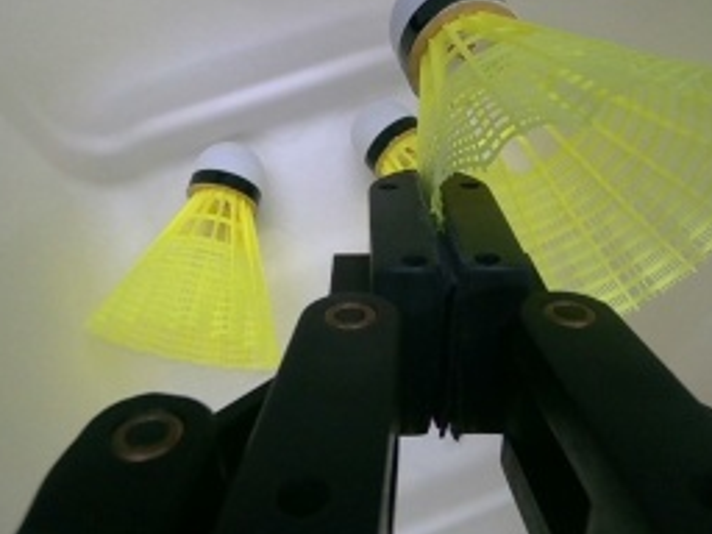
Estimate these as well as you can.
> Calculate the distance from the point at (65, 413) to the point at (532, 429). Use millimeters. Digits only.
206
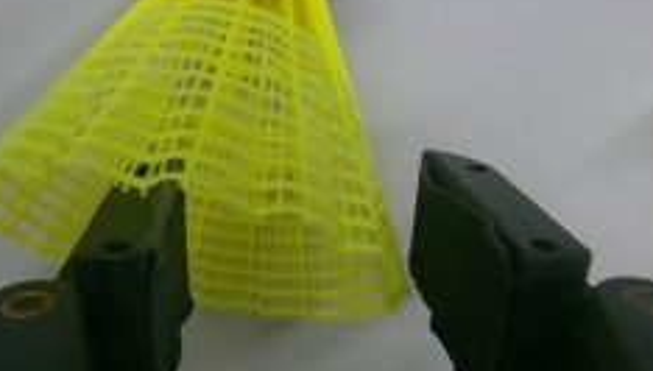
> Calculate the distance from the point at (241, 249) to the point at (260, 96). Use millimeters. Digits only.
42
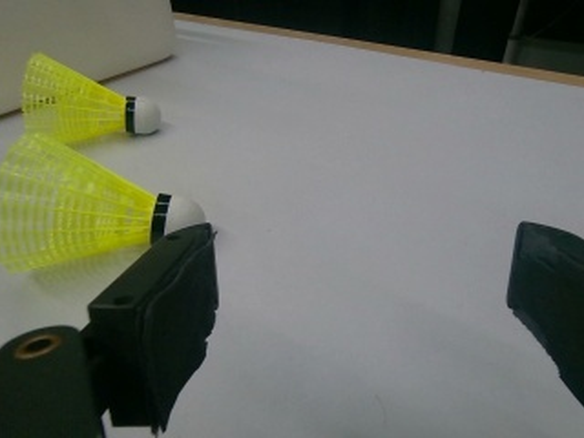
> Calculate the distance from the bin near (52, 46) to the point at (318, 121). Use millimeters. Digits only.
233
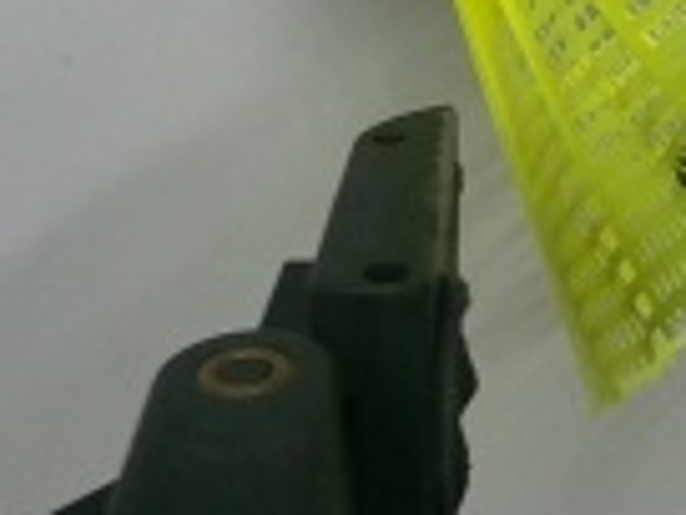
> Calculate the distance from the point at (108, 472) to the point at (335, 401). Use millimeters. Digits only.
85
